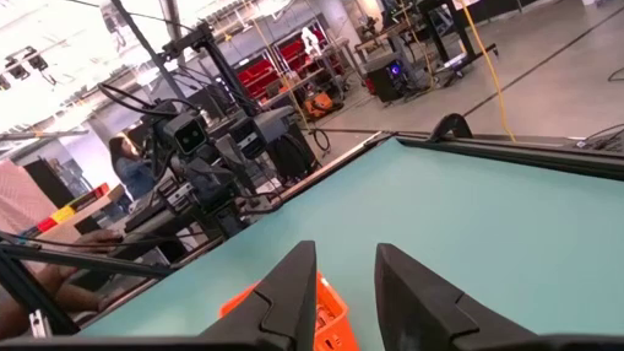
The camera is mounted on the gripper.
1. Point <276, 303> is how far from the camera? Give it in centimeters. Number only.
6.8
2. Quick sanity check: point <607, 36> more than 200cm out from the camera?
yes
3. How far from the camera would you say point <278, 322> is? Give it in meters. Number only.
0.062
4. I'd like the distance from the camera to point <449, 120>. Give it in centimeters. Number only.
69.4
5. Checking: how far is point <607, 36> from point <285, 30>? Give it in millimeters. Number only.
3240
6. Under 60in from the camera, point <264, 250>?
yes
